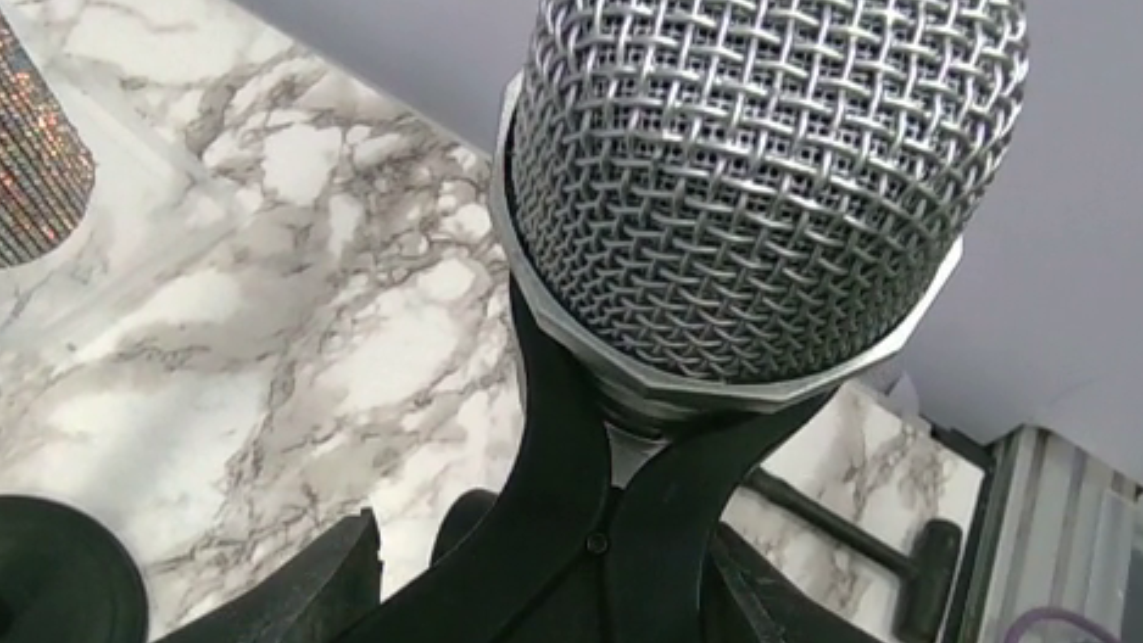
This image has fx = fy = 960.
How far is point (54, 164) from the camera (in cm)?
19.3
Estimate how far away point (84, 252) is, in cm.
45.3
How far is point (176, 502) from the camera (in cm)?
41.9
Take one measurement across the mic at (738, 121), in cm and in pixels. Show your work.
True span: about 4.5 cm
Edge pixels: (535, 35), (965, 219)
Apparent span = sqrt((965 - 535)^2 + (219 - 35)^2) = 468 px
